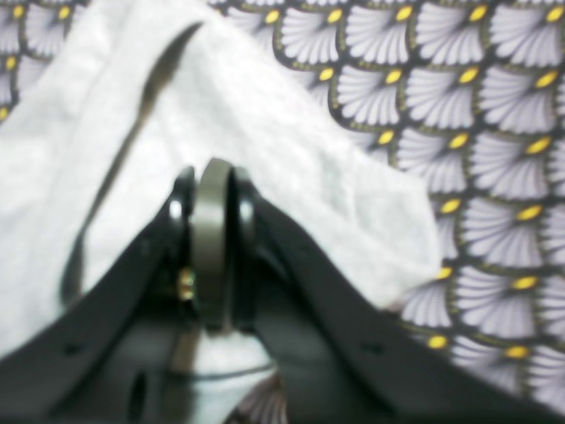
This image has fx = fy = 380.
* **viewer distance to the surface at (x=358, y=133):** 16.3 centimetres
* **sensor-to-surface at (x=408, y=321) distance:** 15.3 centimetres
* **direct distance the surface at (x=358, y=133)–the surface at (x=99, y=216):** 11.5 centimetres
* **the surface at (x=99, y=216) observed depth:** 15.3 centimetres
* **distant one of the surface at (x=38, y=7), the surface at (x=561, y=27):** the surface at (x=38, y=7)
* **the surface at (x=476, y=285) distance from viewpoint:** 15.3 centimetres
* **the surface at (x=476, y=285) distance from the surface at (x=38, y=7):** 24.5 centimetres
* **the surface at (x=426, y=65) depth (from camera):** 16.2 centimetres
